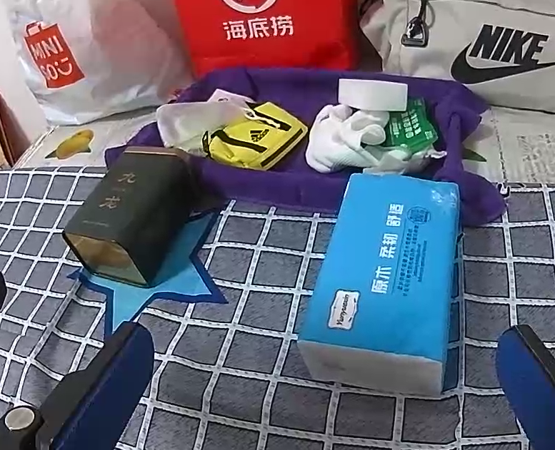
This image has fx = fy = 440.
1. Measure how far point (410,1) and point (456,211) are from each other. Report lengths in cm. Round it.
Roughly 31 centimetres in a straight line.
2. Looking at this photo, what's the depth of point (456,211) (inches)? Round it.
Roughly 12 inches from the viewpoint.
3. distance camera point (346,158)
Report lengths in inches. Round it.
It's 16 inches away.
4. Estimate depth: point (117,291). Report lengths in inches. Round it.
Close to 15 inches.
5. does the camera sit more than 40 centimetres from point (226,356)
no
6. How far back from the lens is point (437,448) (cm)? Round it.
About 24 centimetres from the camera.
